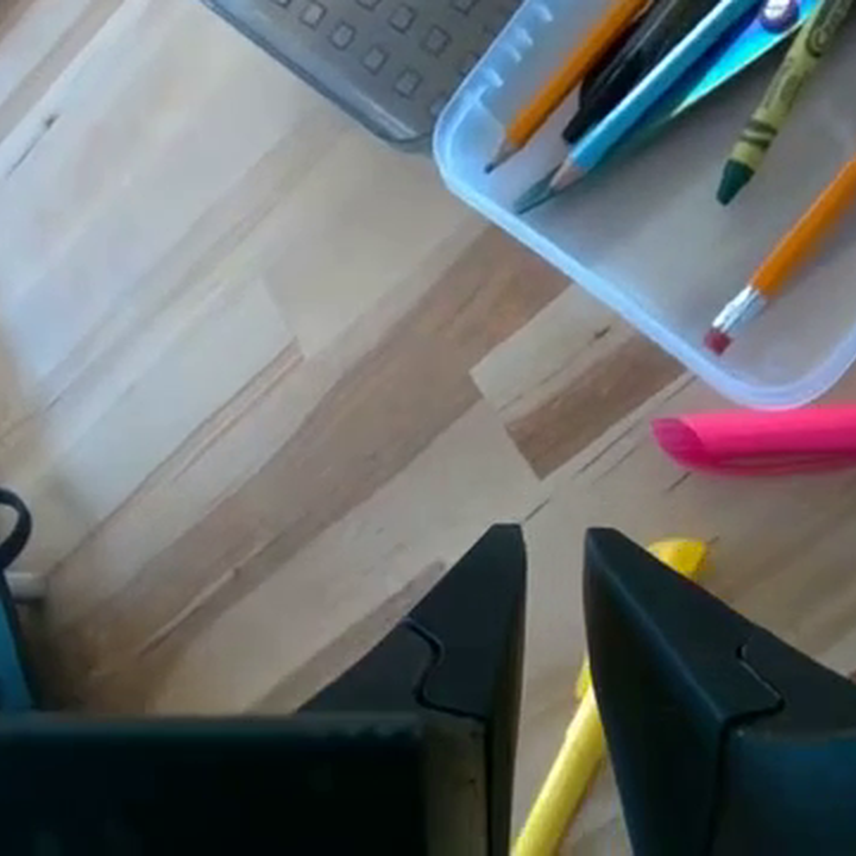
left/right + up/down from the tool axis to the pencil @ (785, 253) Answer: right by 7 centimetres, up by 3 centimetres
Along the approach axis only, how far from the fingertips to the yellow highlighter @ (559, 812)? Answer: ~6 centimetres
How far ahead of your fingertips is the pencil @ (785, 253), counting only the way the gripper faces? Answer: ~11 centimetres
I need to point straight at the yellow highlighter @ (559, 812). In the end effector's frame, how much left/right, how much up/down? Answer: right by 1 centimetre, down by 11 centimetres
